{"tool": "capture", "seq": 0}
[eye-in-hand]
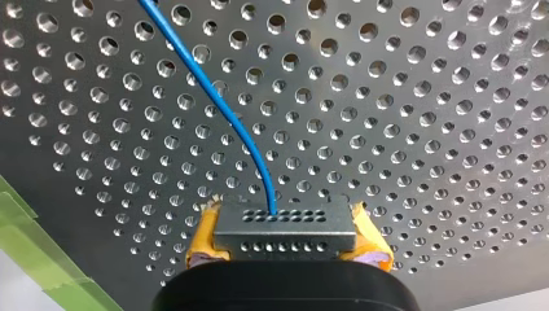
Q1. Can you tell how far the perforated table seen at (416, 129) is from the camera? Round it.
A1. ~0.23 metres

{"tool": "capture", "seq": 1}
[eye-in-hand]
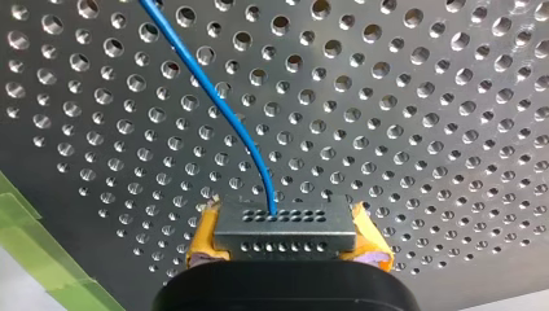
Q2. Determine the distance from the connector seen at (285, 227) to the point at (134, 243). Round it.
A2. ~0.19 metres

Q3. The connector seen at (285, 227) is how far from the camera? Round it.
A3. ~0.11 metres

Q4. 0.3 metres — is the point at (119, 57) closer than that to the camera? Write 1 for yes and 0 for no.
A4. 1

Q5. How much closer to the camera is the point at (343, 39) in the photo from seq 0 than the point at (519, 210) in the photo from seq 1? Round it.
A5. 0.07 metres

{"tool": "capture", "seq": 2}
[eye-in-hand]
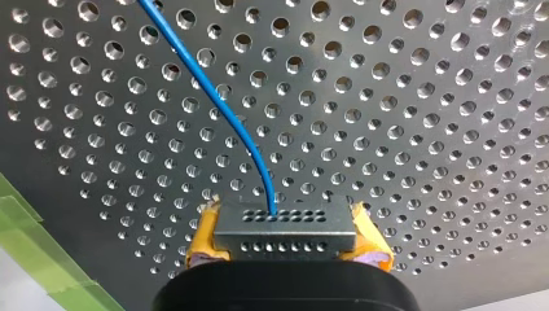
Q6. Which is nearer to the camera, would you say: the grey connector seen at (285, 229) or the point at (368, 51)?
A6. the grey connector seen at (285, 229)

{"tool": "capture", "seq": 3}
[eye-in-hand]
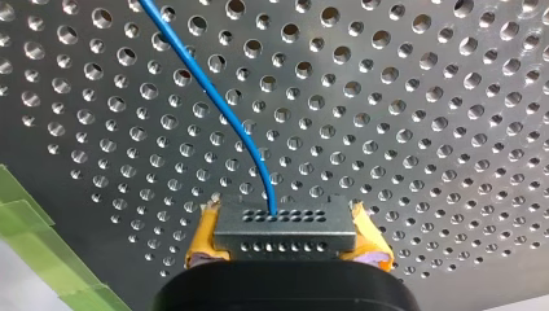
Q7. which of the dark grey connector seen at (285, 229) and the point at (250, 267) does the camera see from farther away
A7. the dark grey connector seen at (285, 229)

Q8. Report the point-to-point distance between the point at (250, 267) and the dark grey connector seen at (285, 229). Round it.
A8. ~0.03 metres

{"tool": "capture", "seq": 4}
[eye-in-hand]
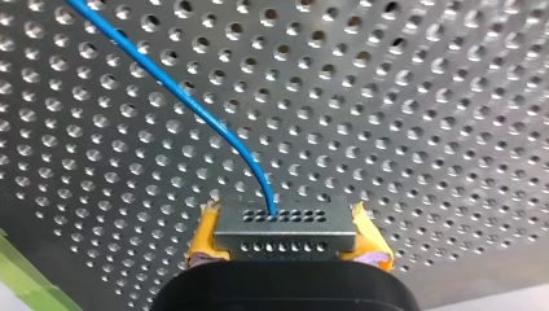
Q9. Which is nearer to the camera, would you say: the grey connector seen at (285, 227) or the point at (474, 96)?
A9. the grey connector seen at (285, 227)

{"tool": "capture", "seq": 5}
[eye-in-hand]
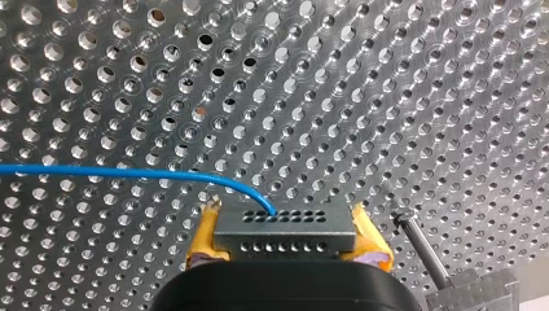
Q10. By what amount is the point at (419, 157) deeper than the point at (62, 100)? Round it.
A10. ~0.05 metres

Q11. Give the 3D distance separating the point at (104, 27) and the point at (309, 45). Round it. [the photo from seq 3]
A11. ~0.10 metres

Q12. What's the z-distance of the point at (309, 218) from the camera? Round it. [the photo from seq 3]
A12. ~0.12 metres

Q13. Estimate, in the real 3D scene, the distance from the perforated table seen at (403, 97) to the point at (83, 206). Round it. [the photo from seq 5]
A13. ~0.23 metres

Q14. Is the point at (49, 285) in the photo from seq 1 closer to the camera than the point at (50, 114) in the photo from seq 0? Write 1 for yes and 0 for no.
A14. 0

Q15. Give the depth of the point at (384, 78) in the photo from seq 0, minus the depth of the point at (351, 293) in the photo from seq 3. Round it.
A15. 0.13 metres

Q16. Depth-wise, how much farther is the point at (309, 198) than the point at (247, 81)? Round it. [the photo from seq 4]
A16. ~0.05 metres

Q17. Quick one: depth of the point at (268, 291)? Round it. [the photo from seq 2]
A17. ~0.08 metres

